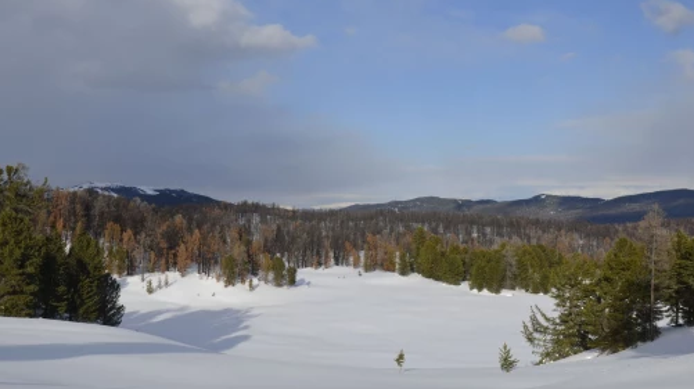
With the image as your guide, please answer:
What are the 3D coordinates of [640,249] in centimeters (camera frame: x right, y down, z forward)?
(1765, 333, 3239)

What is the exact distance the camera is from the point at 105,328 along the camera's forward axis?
70.8 ft

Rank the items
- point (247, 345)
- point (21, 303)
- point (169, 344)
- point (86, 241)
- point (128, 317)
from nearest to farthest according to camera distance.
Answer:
1. point (169, 344)
2. point (21, 303)
3. point (86, 241)
4. point (247, 345)
5. point (128, 317)

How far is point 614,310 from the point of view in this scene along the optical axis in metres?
28.2

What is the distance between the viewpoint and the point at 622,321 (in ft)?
91.7

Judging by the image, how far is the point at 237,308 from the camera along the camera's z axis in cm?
7173

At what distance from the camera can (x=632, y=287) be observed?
94.1 feet

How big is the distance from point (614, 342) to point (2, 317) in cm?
2986

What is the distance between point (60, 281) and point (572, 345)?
30410mm

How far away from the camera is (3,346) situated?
1504 centimetres

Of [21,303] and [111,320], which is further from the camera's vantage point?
[111,320]

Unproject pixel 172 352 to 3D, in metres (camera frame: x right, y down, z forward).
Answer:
(-5.79, 5.22, 17.24)

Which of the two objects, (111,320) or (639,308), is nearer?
(639,308)

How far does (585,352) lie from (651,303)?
4.26 meters

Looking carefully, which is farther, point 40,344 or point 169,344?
point 169,344

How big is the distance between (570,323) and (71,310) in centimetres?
3023

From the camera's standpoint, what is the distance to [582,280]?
1162 inches

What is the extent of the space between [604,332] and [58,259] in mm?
32232

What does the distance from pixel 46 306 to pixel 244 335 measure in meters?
21.4

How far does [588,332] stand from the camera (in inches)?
1164

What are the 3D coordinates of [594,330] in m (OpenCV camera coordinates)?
(13.27, 7.28, 28.77)

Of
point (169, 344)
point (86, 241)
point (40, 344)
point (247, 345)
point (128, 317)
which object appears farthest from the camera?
point (128, 317)

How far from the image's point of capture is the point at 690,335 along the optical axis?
27.3m
